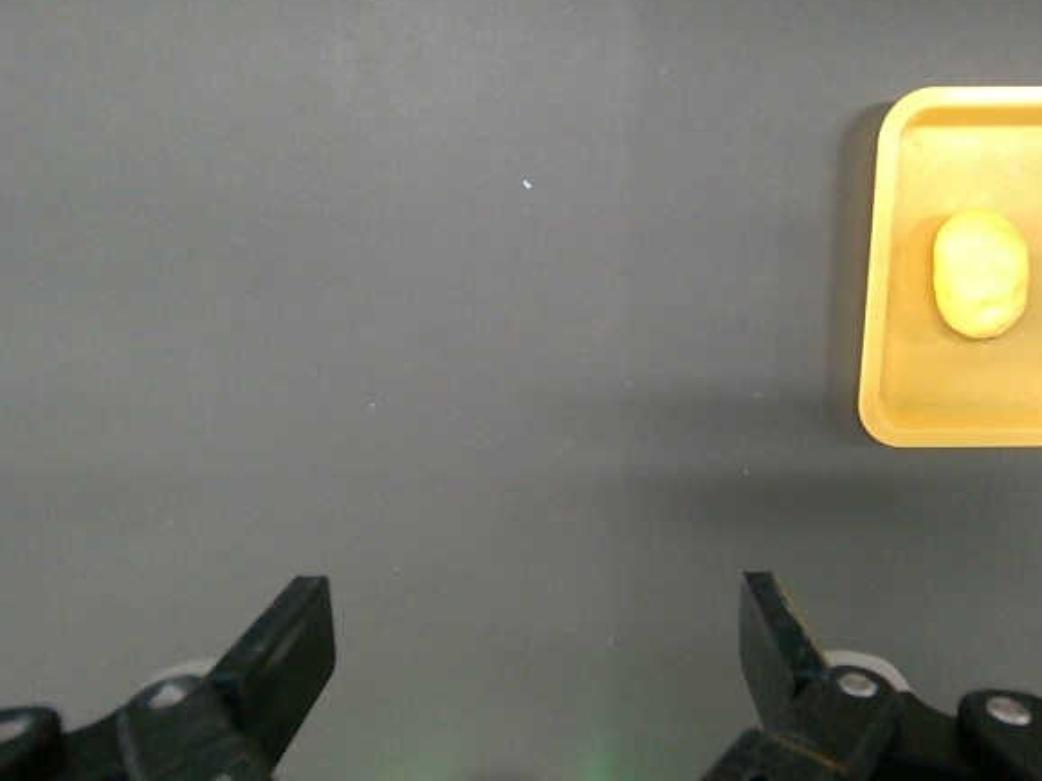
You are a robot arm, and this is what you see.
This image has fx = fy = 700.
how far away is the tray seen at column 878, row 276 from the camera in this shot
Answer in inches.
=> 20.2 in
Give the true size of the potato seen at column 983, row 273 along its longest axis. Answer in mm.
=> 92 mm
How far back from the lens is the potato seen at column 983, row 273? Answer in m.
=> 0.482 m
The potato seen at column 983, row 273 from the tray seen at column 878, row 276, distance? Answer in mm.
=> 68 mm
